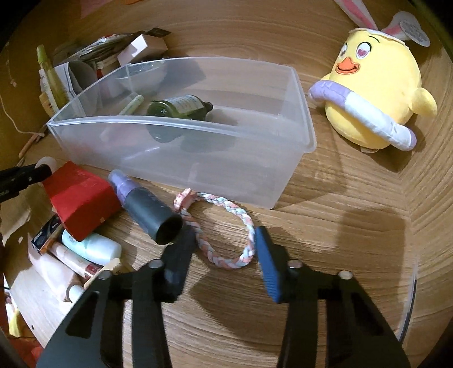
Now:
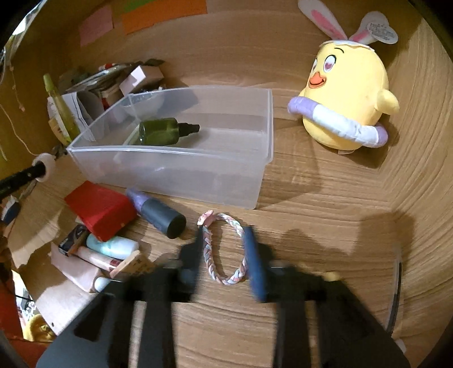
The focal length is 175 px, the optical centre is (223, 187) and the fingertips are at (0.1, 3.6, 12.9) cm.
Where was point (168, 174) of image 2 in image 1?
[163, 155]
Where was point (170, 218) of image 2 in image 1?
[160, 218]
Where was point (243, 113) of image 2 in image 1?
[260, 92]
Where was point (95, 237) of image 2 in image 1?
[69, 234]
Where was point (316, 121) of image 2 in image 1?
[347, 111]
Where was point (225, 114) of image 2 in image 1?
[238, 92]
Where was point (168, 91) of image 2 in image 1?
[172, 61]
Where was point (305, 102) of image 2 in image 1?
[335, 86]
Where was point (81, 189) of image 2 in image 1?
[60, 172]
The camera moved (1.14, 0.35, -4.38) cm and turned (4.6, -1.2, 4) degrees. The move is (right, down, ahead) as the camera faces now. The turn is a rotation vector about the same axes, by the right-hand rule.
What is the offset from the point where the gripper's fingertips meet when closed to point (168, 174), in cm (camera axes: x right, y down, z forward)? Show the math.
In image 1: (163, 155)
Lens distortion: small
Without the rotation = (163, 155) rotated by (-4.6, 1.2, -4) degrees = (166, 174)
Shift in x = 166 - 168 = -2 px, too small to triangulate
Depth: about 16.6 cm
Right of the camera: about -5.4 cm
Down from the camera: about -1.3 cm
From the fingertips = (right, down, depth) - fingertips = (-5.4, -1.3, 16.6) - (0.1, 3.6, 12.9) = (-5.5, -4.9, 3.7) cm
Would closing now pinch that exact spot? no
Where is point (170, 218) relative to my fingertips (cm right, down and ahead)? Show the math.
In image 1: (160, 218)
Lens distortion: small
Without the rotation = (160, 218) rotated by (-4.6, 1.2, -4) degrees = (166, 237)
Shift in y = 237 - 218 = 19 px
Pixels from centre = 237 - 187 = 50 px
Depth = (focal length * move down - pixels from centre * move ahead) / shift = (175 * 0.35 - 50 * (-4.38)) / 19 = (61.25 - (-219)) / 19 = 280.25 / 19 = 14.8 cm
Right of the camera: about -4.7 cm
Down from the camera: about 2.7 cm
From the fingertips = (right, down, depth) - fingertips = (-4.7, 2.7, 14.8) - (0.1, 3.6, 12.9) = (-4.8, -0.9, 1.9) cm
Would closing now pinch that exact spot? no
